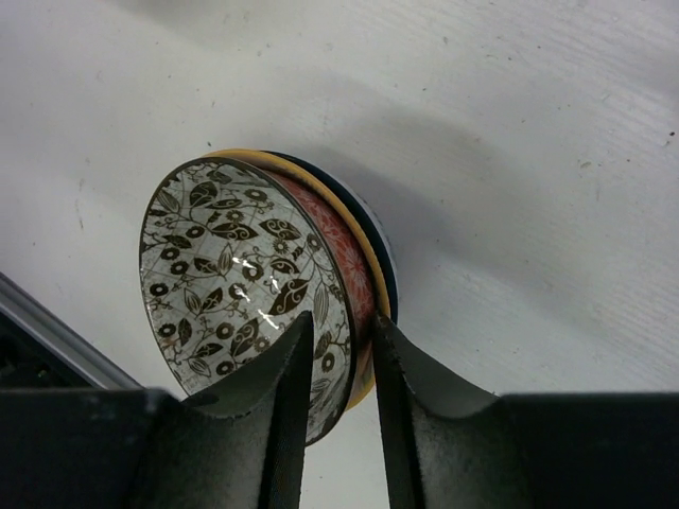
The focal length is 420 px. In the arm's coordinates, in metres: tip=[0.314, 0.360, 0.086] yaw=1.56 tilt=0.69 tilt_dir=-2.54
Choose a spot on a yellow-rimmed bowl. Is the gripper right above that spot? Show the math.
Yellow-rimmed bowl: at (366, 366)
Spot straight below the gripper: (408, 254)
Offset right in the picture ≈ 0.009 m (as if seen from straight overhead; perspective puts the point's pixel left of the landing spot)
Offset up in the picture ≈ -0.020 m
Picture right, in the arm's axes = (cos(yaw), sin(yaw)) = (cos(1.56), sin(1.56)) = (0.011, 1.000)
Picture up, in the arm's axes = (-sin(yaw), cos(yaw)) = (-1.000, 0.011)
Move = offset right · picture right + offset up · picture up = 0.009 · (0.011, 1.000) + (-0.020) · (-1.000, 0.011) = (0.020, 0.009) m
Target = tip + move = (0.314, 0.360) + (0.020, 0.009) = (0.334, 0.369) m
Distance to move = √(0.020² + 0.009²) = 0.022 m
Lined up (within 0.02 m)? 0.022 ≥ 0.02, so no
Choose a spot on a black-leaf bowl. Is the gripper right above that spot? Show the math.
Black-leaf bowl: at (233, 265)
Spot straight below the gripper: (408, 254)
Offset right in the picture ≈ -0.078 m
Offset up in the picture ≈ -0.004 m
Picture right, in the arm's axes = (cos(yaw), sin(yaw)) = (cos(1.56), sin(1.56)) = (0.011, 1.000)
Picture up, in the arm's axes = (-sin(yaw), cos(yaw)) = (-1.000, 0.011)
Move = offset right · picture right + offset up · picture up = -0.078 · (0.011, 1.000) + (-0.004) · (-1.000, 0.011) = (0.003, -0.078) m
Target = tip + move = (0.314, 0.360) + (0.003, -0.078) = (0.317, 0.282) m
Distance to move = √(0.003² + (-0.078)²) = 0.078 m
Lined up (within 0.02 m)? 0.078 ≥ 0.02, so no
